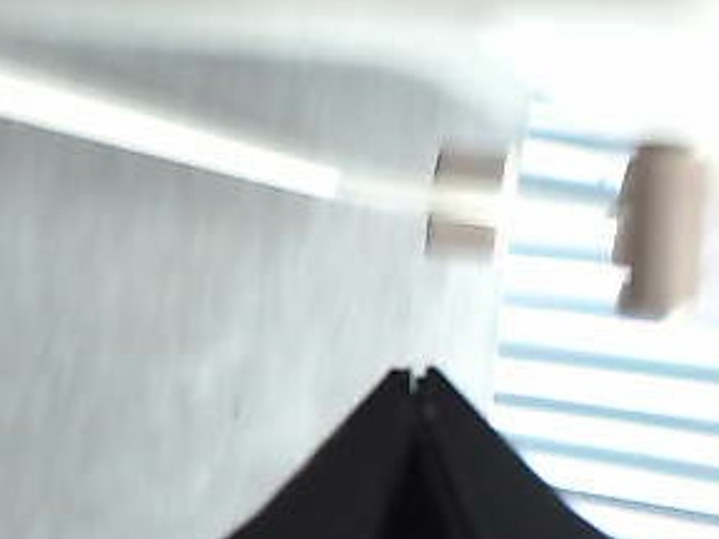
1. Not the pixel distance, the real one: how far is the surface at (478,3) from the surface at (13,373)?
about 9.8 inches
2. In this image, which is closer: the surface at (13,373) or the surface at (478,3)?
the surface at (478,3)
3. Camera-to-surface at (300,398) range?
about 19.6 inches
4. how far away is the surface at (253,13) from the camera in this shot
about 4.4 inches
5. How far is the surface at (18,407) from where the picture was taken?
about 12.8 inches
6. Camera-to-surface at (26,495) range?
about 13.2 inches
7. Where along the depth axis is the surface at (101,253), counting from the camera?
about 13.8 inches
